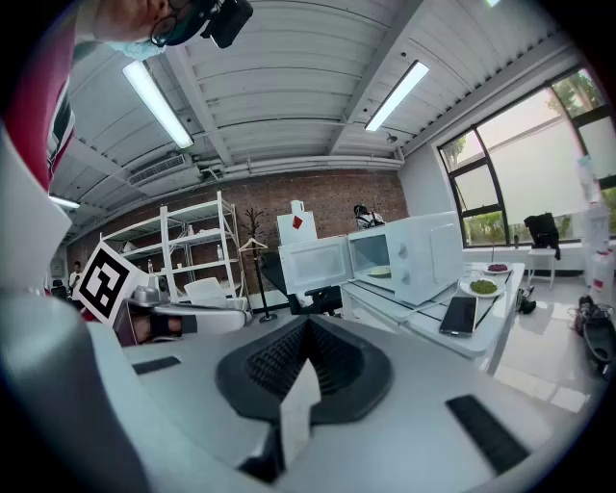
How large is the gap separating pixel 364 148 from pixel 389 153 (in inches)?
29.37

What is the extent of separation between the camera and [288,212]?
2.487 meters

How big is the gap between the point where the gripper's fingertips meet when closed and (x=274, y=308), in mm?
2447

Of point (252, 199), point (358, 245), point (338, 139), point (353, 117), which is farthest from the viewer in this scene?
point (252, 199)

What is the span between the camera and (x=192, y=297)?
1173 mm

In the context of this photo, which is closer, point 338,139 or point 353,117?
point 353,117

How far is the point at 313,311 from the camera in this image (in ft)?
3.928

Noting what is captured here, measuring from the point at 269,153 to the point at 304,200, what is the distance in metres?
1.108

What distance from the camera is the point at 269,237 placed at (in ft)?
7.869

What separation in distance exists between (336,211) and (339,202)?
18.7cm

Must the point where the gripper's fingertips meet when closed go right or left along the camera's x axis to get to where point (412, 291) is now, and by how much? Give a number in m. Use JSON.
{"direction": "right", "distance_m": 0.287}

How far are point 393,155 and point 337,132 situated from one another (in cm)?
169.8

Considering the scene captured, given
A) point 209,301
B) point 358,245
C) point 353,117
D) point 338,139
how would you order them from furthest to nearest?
point 338,139 > point 353,117 > point 209,301 > point 358,245

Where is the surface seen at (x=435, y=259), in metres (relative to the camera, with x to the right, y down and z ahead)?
(0.356, 0.053, 0.321)

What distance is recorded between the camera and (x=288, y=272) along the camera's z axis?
66.7 centimetres

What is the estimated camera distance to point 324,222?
8.421ft

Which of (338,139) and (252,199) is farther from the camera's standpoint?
(252,199)

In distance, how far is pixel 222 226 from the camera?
168.4 centimetres

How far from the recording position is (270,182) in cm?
249.0

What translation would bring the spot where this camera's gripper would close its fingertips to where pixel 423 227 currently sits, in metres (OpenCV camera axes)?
(0.315, -0.086, 0.212)

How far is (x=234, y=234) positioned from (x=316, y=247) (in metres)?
1.964

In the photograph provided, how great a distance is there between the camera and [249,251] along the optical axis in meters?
2.289

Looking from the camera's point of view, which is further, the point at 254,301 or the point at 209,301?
the point at 254,301

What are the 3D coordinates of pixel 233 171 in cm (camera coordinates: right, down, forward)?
(-120.2, -113.4, 213.1)

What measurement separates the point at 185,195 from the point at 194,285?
6.363 feet

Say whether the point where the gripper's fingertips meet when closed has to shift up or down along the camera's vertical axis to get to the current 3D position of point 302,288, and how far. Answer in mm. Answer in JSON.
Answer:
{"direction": "down", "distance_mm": 175}

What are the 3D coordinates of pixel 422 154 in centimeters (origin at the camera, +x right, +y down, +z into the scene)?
(232.0, -172.1, 219.6)
